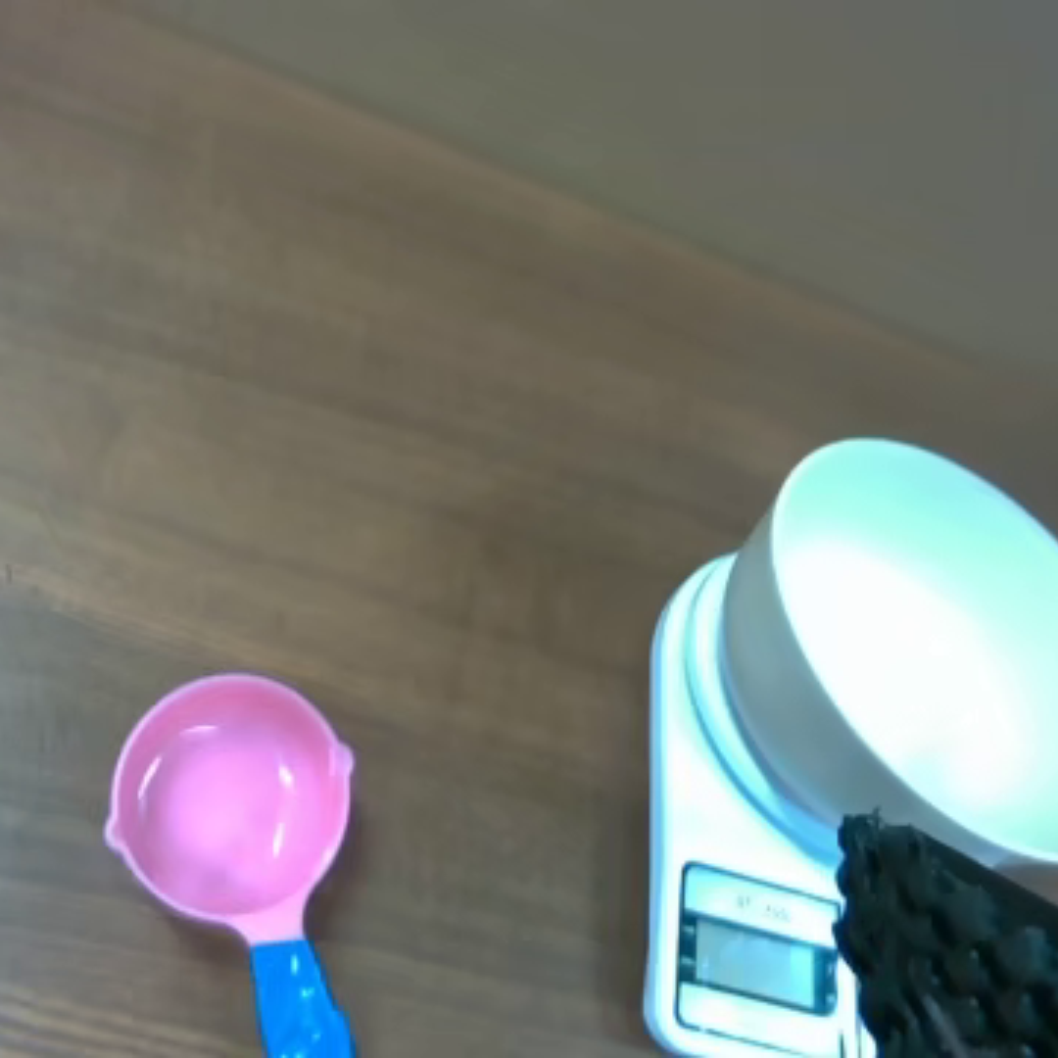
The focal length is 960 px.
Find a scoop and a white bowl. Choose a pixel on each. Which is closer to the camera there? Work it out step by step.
Scoop: pixel (227, 818), depth ≈ 30.8 cm
White bowl: pixel (947, 703), depth ≈ 40.0 cm
Comparison: 30.8 < 40.0
Closer: scoop
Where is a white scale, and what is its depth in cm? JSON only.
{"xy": [750, 988], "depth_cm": 33.0}
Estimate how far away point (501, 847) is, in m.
0.349
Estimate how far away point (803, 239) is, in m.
0.599
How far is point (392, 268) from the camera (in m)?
0.505
